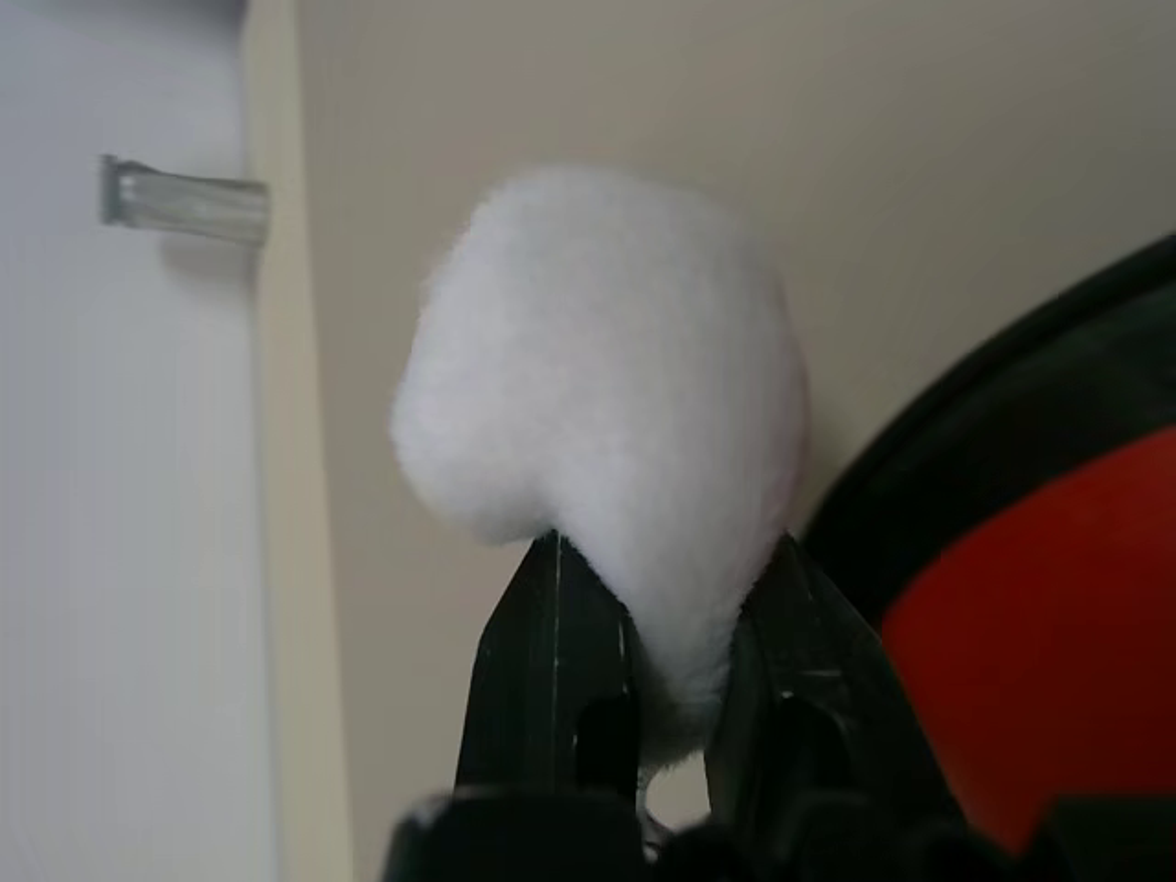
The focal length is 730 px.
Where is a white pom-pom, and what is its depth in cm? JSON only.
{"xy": [601, 386], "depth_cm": 6.6}
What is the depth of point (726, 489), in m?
0.065
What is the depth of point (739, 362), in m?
0.066
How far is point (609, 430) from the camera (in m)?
0.065
